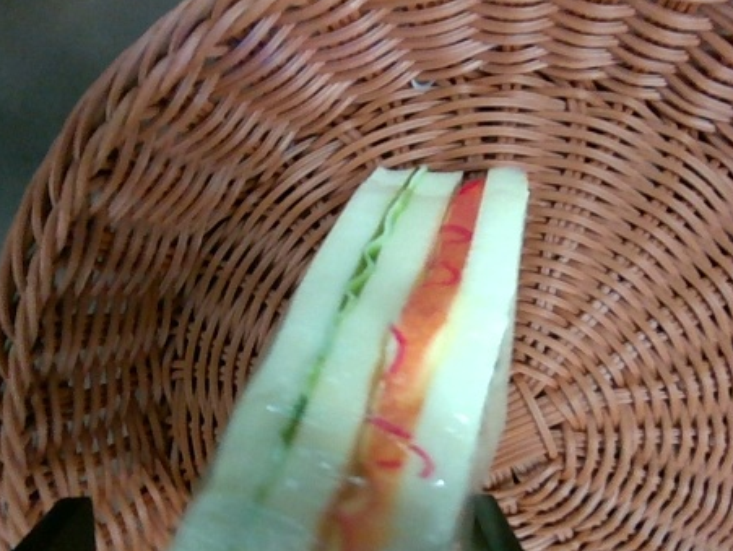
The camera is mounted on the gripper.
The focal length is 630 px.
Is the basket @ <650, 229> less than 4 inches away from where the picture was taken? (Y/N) N
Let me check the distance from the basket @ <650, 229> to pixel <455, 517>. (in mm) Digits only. 112
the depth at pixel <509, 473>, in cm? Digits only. 20.4
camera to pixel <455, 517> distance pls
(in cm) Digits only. 12.4
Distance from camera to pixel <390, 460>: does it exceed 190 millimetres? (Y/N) N
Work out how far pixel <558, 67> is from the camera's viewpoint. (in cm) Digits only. 18.7
